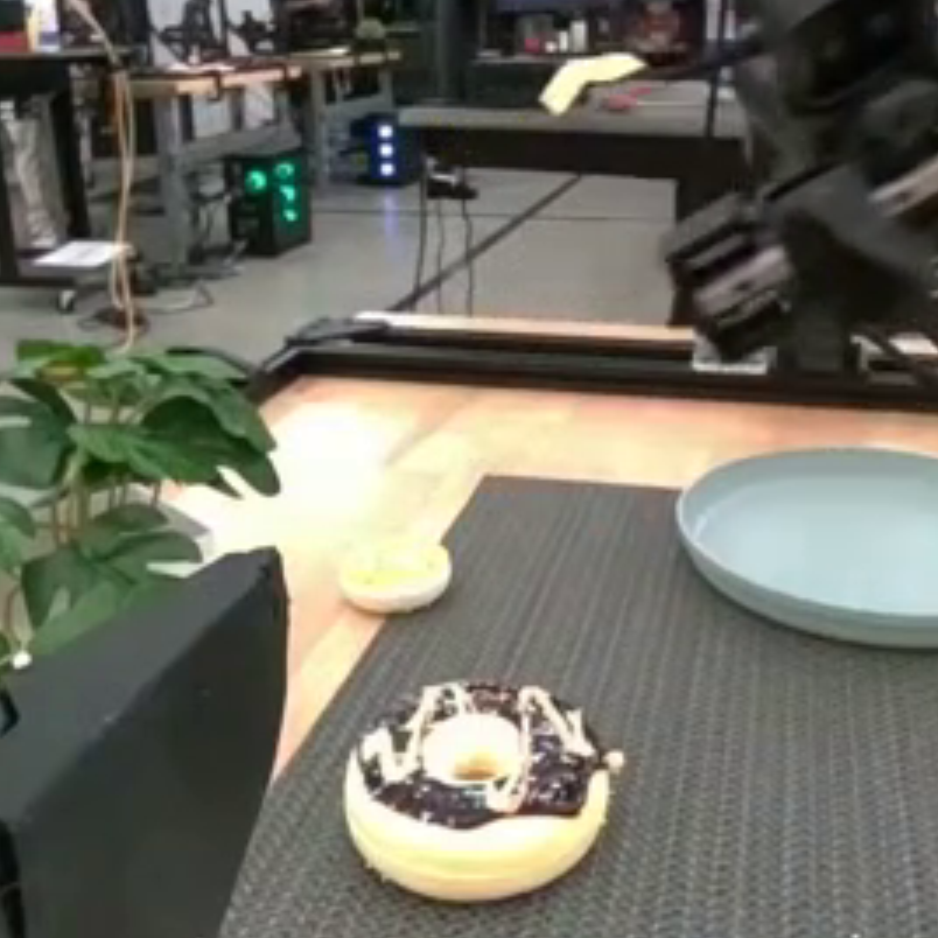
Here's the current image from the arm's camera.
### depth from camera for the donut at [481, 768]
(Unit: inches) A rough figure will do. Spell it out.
Fourteen inches

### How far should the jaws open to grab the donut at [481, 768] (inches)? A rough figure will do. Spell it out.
Three inches

